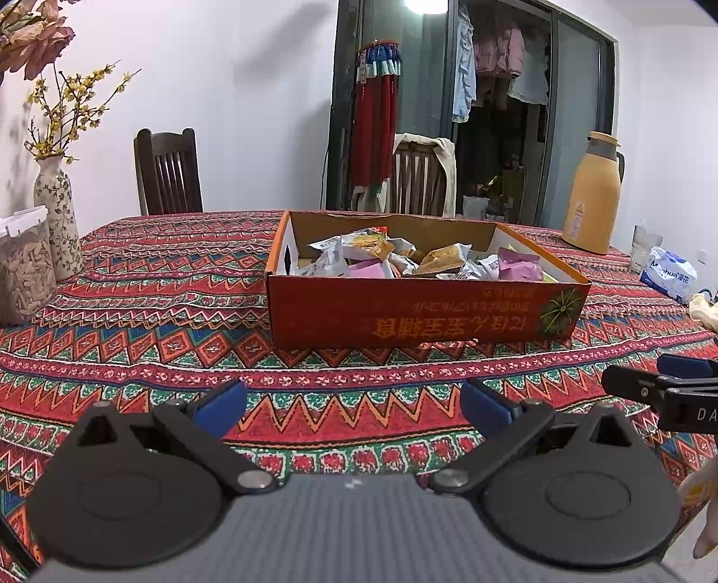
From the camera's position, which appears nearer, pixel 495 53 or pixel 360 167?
pixel 360 167

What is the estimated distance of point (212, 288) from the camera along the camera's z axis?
37.8 centimetres

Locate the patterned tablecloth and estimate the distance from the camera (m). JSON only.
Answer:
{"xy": [180, 287], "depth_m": 0.375}

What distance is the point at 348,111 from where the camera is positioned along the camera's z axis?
5.256ft

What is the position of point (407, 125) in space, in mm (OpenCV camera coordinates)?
(348, -1154, 2006)

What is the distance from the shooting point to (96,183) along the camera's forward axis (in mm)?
567

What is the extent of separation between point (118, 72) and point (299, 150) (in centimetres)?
138.8

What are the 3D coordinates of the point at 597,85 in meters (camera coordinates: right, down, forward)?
(2.053, -1.807, 1.834)

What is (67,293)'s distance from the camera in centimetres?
33.2

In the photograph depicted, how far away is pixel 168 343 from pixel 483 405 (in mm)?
270

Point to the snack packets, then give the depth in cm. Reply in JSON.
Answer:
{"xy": [404, 260], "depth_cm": 39.4}

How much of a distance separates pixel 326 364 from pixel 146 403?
0.15 m

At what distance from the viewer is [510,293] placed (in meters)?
0.28

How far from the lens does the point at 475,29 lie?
217.6 cm

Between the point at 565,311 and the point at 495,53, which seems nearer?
the point at 565,311

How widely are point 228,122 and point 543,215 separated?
240.1 cm

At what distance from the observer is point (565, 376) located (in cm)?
26.7

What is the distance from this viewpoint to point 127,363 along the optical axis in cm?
24.2

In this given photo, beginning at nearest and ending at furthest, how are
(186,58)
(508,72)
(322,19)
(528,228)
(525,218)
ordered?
(528,228) < (186,58) < (322,19) < (508,72) < (525,218)
